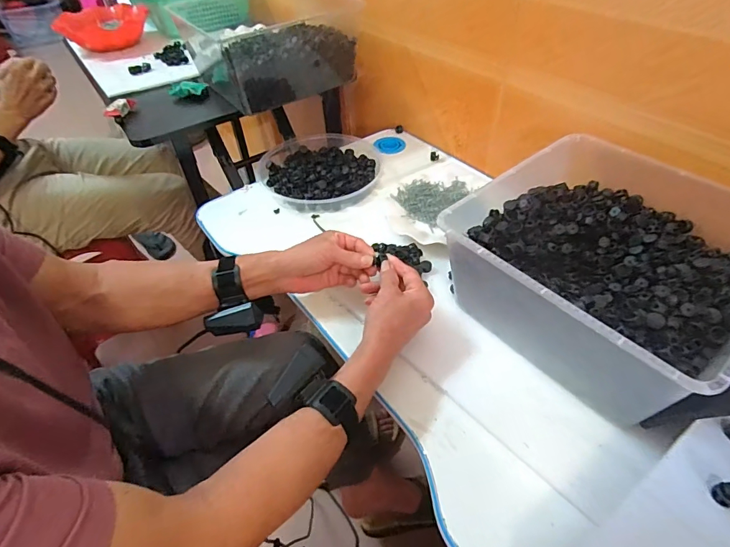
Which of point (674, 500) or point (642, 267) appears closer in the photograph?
point (674, 500)

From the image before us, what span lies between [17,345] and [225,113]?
2.059ft

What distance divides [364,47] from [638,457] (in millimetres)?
876

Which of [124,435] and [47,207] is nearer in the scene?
[124,435]

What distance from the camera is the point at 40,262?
0.475 m

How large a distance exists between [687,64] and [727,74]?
40 mm

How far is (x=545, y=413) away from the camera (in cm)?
47.1

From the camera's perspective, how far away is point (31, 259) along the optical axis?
466 mm

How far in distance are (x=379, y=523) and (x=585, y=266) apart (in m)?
0.665

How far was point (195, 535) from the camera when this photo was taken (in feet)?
1.059

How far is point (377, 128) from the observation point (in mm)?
998

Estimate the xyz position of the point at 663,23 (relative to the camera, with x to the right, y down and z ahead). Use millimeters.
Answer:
(335, -281, 471)

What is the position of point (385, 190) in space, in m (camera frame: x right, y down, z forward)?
(0.037, -0.150, 0.769)

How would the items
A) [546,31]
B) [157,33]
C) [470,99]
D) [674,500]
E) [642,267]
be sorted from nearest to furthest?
[674,500] → [642,267] → [546,31] → [470,99] → [157,33]

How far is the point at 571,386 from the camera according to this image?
1.556ft

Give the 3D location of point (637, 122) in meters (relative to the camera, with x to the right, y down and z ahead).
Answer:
(0.355, -0.197, 0.549)

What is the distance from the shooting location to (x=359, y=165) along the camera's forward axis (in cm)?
81.4

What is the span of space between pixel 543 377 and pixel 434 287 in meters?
0.184

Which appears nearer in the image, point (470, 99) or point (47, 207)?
point (470, 99)

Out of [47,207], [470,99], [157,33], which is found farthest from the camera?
[157,33]

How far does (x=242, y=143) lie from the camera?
67.89 inches

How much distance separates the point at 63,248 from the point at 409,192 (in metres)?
0.893

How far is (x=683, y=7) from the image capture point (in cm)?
45.2
